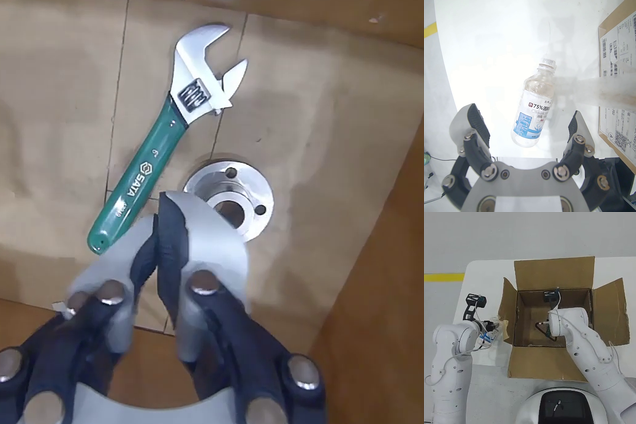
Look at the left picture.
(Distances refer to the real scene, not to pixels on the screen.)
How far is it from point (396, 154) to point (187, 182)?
126 mm

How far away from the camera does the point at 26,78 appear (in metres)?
0.158

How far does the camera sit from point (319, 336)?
0.235m

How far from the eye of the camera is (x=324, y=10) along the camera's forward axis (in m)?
0.134

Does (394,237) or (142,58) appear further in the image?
(394,237)

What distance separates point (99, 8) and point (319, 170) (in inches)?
6.11

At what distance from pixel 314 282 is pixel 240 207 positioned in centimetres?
8.8

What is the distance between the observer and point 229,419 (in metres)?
0.058

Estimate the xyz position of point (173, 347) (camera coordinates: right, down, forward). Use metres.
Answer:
(-0.032, 0.109, 0.228)

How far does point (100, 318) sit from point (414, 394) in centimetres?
15.8

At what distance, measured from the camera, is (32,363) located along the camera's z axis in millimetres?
63

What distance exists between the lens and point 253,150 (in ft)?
0.600

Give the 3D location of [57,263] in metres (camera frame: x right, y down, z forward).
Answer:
(-0.118, 0.040, 0.205)

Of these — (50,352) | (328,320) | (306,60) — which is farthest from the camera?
(328,320)

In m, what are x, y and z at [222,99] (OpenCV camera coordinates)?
(0.004, -0.061, 0.163)

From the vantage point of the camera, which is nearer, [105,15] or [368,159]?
[105,15]

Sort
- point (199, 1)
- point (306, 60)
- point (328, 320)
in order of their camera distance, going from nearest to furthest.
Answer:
1. point (199, 1)
2. point (306, 60)
3. point (328, 320)

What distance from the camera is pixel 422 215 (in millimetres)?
171

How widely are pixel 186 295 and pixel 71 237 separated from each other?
146 millimetres

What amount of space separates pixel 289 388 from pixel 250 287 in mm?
152

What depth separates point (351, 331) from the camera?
0.668ft

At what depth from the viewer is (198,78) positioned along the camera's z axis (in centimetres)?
15.9

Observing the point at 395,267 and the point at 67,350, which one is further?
the point at 395,267
